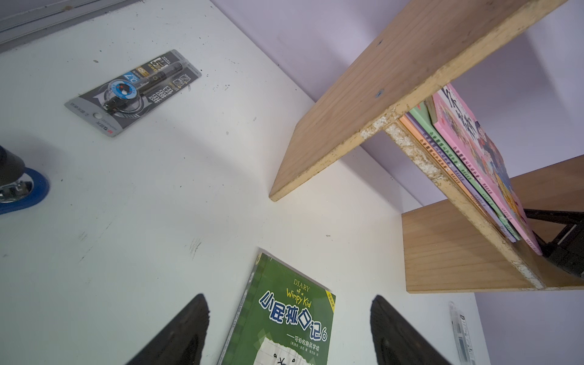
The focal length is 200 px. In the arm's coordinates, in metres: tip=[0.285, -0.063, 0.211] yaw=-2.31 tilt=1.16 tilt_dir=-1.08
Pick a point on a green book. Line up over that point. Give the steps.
Green book: pixel (284, 322)
Spot straight below the gripper: (184, 316)
Offset right in the picture ≈ 0.126 m
Offset up in the picture ≈ -0.004 m
Picture right, in the arm's axes = (cos(yaw), sin(yaw)) = (cos(-2.31), sin(-2.31)) = (-0.674, -0.739)
Picture up, in the arm's axes = (-sin(yaw), cos(yaw)) = (0.739, -0.674)
Move = offset right × picture right + offset up × picture up = 0.126 × (-0.674, -0.739) + (-0.004) × (0.739, -0.674) = (-0.088, -0.090) m
Goal = tip + move = (0.285, -0.063) + (-0.088, -0.090) = (0.197, -0.153) m
Length of the move = √((-0.088)² + (-0.090)²) = 0.126 m
Lined up already (within 0.02 m)? 0.126 ≥ 0.02, so no
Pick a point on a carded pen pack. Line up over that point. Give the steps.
Carded pen pack: pixel (132, 91)
Spot straight below the gripper: (184, 316)
Offset right in the picture ≈ -0.129 m
Offset up in the picture ≈ 0.231 m
Picture right, in the arm's axes = (cos(yaw), sin(yaw)) = (cos(-2.31), sin(-2.31)) = (-0.674, -0.739)
Picture up, in the arm's axes = (-sin(yaw), cos(yaw)) = (0.739, -0.674)
Move = offset right × picture right + offset up × picture up = -0.129 × (-0.674, -0.739) + 0.231 × (0.739, -0.674) = (0.258, -0.060) m
Goal = tip + move = (0.285, -0.063) + (0.258, -0.060) = (0.543, -0.123) m
Length of the move = √(0.258² + (-0.060)²) = 0.265 m
Lined up already (within 0.02 m)? 0.265 ≥ 0.02, so no
